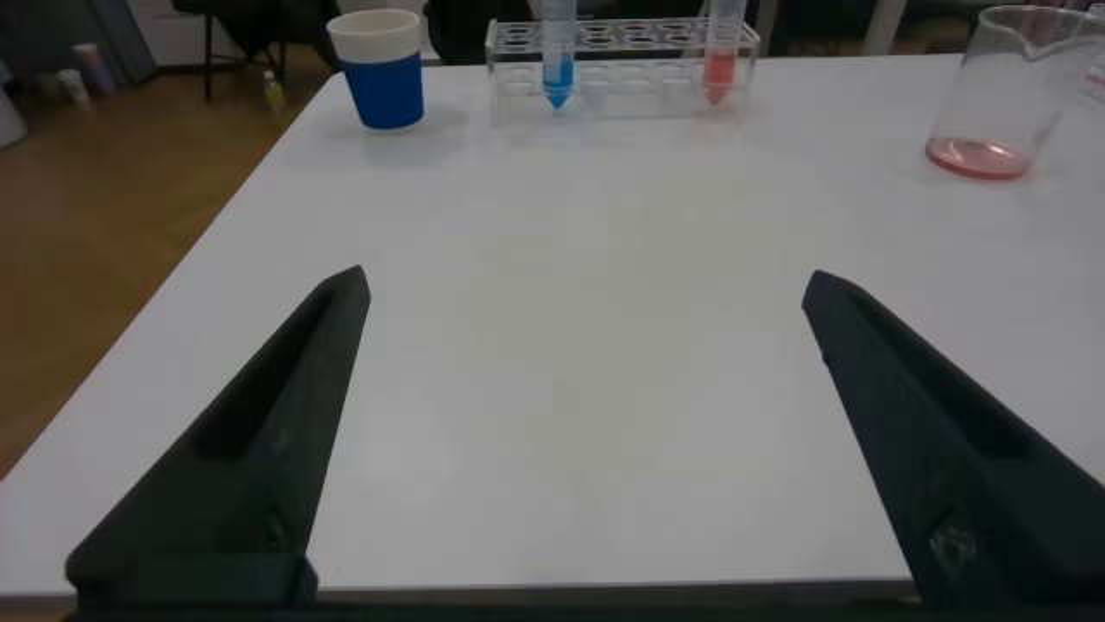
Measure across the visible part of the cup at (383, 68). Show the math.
True span ≈ 6.2 cm
Edges: (346, 73), (420, 65)
Span in pixels = √((420 - 346)² + (73 - 65)²) = 74 px
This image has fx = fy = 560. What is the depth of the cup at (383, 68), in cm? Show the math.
Distance from the camera = focal length · true span / span in pixels = 560 · 6.2 / 74 = 46.9 cm
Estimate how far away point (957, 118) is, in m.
0.416
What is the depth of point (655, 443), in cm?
26.0
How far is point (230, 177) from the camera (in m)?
1.961
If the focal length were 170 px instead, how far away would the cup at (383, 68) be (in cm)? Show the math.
Distance from the camera = focal length · true span / span in pixels = 170 · 6.2 / 74 = 14.2 cm
